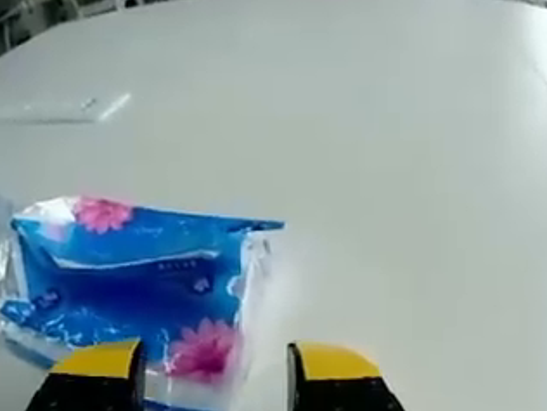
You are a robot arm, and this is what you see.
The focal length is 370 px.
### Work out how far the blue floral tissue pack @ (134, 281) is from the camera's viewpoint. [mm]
145 millimetres

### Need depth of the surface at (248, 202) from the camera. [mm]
215 millimetres

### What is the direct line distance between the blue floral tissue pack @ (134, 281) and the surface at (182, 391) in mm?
51 millimetres

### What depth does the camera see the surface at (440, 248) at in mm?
174 millimetres

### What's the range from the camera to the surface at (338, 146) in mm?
246 millimetres

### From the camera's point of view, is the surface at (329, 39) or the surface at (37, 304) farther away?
The surface at (329, 39)

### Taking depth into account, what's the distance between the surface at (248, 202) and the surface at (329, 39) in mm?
295 millimetres

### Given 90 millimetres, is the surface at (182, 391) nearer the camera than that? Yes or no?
No

